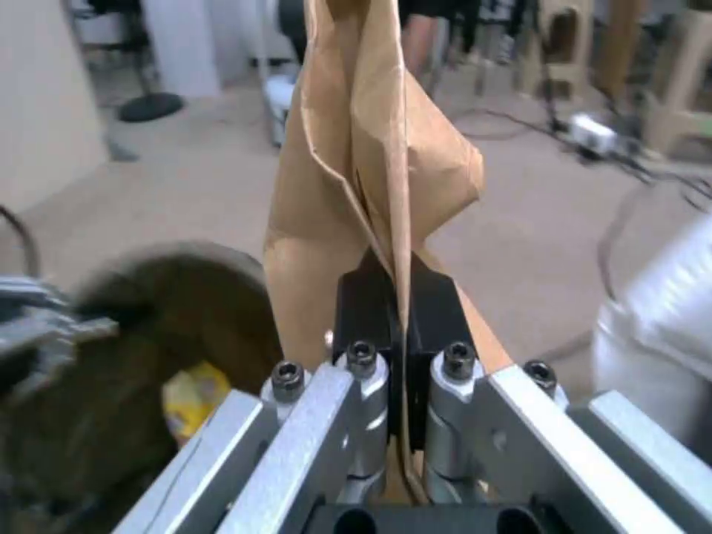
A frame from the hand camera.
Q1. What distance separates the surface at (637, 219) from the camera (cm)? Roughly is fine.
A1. 121 centimetres.

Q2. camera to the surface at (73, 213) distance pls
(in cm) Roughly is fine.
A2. 141 centimetres.

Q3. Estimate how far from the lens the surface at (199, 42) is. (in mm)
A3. 2133 millimetres.

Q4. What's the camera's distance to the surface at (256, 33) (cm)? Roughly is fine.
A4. 248 centimetres.

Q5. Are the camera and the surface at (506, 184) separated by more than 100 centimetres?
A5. Yes.

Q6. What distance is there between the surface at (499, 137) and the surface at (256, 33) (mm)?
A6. 1729 millimetres.

